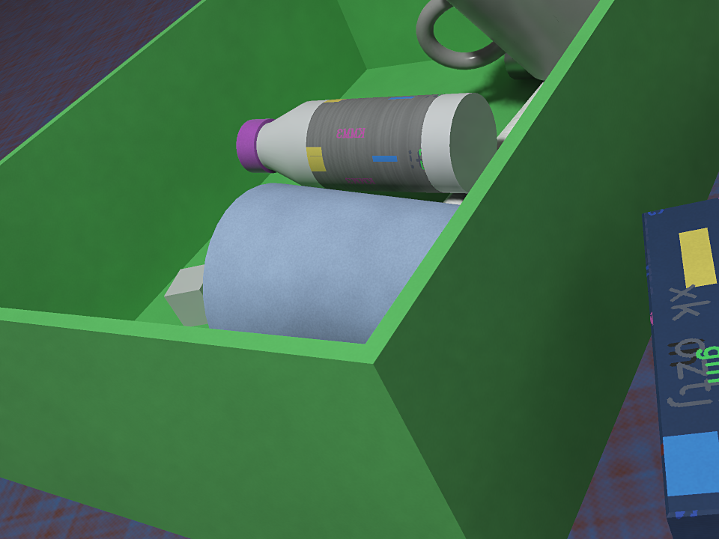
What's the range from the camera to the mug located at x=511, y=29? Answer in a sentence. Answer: The camera is 45.2 cm from the mug located at x=511, y=29.
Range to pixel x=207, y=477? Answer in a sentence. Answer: I'd estimate 30.0 cm.
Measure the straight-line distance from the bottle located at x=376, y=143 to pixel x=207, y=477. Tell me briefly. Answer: Around 18.6 cm, point to point.
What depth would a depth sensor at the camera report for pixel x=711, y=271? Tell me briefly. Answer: Approximately 24.9 cm.
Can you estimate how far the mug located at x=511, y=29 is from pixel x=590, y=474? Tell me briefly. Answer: 24.6 cm or so.
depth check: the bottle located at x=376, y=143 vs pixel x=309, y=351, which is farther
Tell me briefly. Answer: Farther: the bottle located at x=376, y=143
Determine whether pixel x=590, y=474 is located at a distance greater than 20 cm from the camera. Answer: yep
